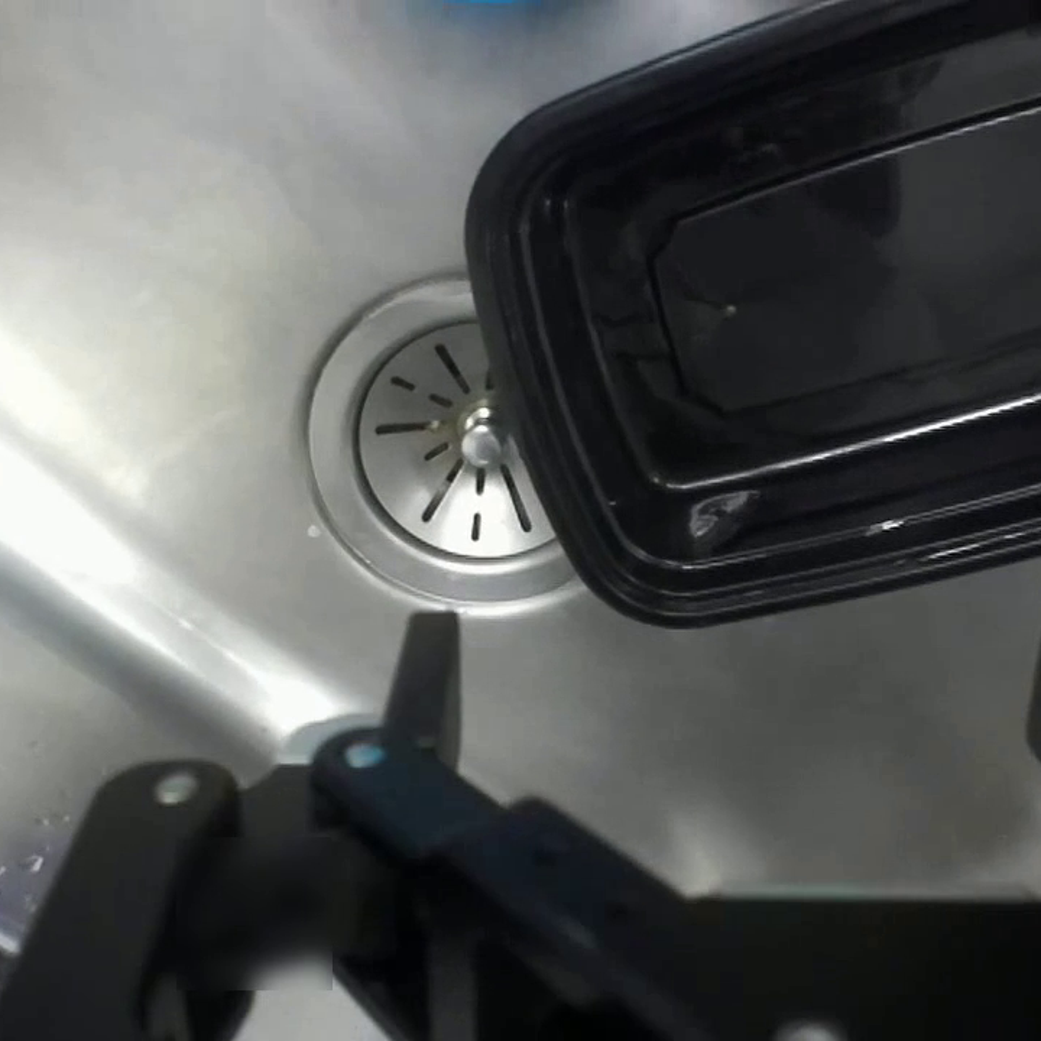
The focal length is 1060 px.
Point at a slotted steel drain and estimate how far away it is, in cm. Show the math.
Location: (433, 511)
Edges: (365, 316), (468, 600)
Span in pixels = sqrt((468 - 365)**2 + (600 - 316)**2) = 302 px
Actual span ~ 9.9 cm
Distance = focal length * actual span / span in pixels = 1060 * 9.9 / 302 = 34.7 cm
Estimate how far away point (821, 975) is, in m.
0.076
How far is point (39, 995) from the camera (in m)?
0.081
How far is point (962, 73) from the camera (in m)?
0.274
